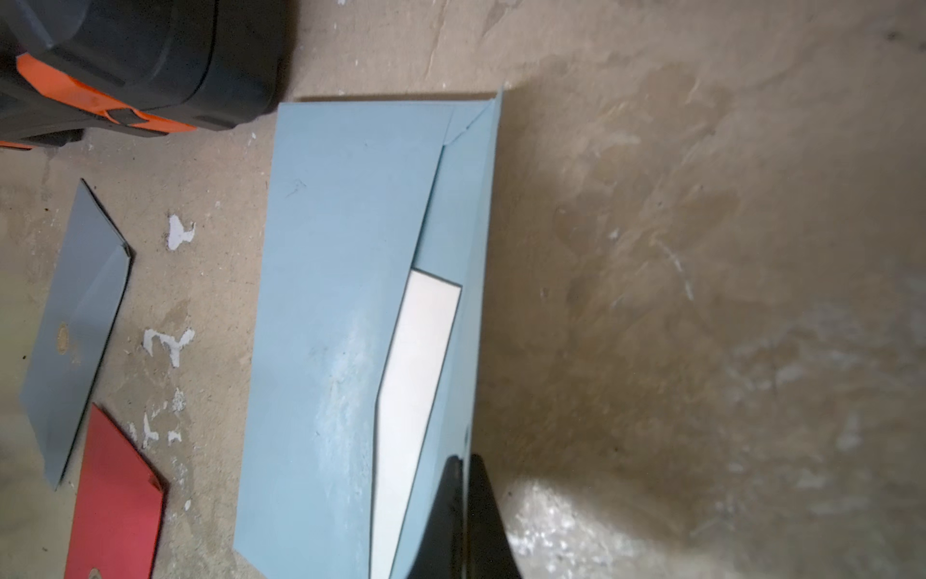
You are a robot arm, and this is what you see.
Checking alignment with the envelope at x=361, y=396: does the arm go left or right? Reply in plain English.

Left, no doubt.

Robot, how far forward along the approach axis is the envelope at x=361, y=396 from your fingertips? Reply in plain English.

About 43 millimeters.

